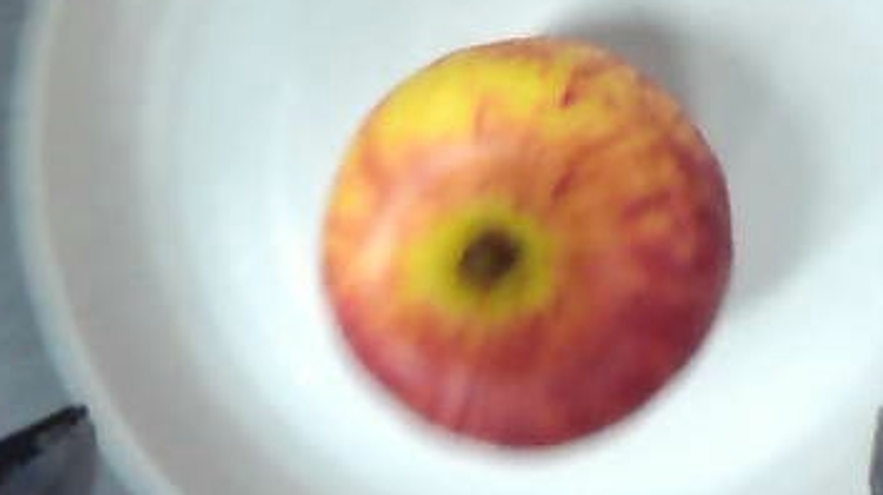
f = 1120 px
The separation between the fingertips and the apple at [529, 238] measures 0.05 m.
